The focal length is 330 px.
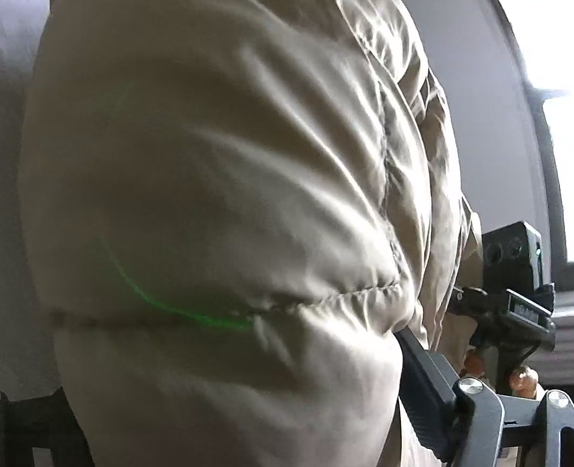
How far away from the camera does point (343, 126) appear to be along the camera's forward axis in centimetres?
7.0

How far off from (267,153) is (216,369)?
0.04 m

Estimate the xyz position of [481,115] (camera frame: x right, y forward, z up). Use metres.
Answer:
(0.584, 0.814, 0.348)

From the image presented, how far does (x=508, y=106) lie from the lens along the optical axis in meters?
0.78

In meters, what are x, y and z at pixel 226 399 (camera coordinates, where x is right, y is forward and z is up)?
(-0.010, 0.052, -0.029)

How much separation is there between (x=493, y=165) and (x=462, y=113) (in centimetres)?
17.7

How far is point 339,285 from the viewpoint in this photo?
0.214 ft

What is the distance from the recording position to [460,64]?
81.6cm

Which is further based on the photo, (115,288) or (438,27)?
(438,27)

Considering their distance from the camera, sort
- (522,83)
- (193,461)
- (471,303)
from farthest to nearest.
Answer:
(522,83) > (471,303) > (193,461)

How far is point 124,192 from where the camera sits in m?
0.06

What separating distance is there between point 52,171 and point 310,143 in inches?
2.27

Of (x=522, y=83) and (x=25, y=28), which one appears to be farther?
(x=522, y=83)

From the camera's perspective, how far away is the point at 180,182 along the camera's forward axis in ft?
0.18

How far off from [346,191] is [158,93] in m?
0.04

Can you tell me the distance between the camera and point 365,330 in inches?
2.76

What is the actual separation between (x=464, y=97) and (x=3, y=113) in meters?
1.04

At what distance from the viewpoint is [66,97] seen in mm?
58

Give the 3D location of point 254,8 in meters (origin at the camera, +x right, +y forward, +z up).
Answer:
(-0.007, 0.061, 0.050)

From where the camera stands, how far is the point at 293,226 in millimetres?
60

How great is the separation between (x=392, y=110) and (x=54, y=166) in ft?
0.29

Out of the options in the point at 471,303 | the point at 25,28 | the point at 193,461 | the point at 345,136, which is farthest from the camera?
the point at 471,303

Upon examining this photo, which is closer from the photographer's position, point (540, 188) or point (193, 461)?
point (193, 461)
